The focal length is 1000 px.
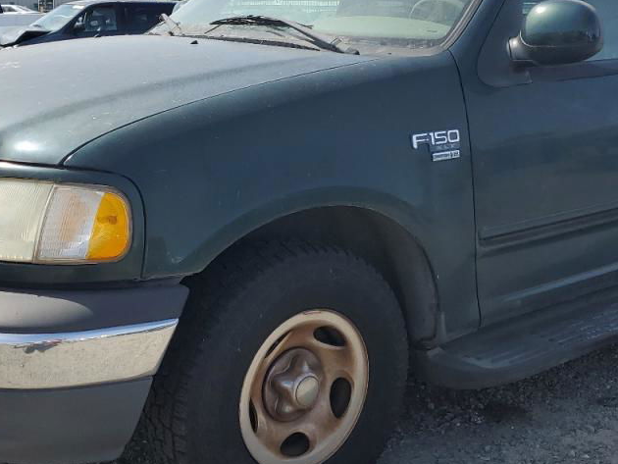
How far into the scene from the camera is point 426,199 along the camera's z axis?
3020mm

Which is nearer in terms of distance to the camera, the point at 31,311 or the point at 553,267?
the point at 31,311

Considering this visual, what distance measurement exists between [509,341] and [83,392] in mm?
1553

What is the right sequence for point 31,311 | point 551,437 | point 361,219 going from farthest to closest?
1. point 551,437
2. point 361,219
3. point 31,311

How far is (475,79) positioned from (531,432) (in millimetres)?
1350

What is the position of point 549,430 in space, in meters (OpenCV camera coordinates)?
(0.90, 0.74, 3.70)

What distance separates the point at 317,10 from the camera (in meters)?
3.61

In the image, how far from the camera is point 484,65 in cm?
322

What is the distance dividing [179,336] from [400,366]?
2.52 feet

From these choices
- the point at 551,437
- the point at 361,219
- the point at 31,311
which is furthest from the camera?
the point at 551,437

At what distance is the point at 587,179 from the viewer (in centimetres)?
349

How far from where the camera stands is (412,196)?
298 cm

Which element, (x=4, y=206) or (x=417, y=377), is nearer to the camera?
(x=4, y=206)

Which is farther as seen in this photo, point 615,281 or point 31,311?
point 615,281

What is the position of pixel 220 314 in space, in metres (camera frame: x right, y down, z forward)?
(-0.23, 0.21, 2.63)

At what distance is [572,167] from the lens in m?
3.42

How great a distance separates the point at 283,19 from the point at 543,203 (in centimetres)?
114

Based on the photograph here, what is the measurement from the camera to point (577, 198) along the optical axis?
137 inches

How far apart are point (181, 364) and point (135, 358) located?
0.16m

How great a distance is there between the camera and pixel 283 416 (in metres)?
2.89

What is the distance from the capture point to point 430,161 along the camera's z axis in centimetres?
303

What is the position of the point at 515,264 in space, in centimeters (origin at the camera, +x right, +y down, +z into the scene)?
(70, 11, 335)

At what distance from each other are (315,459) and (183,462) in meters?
0.45
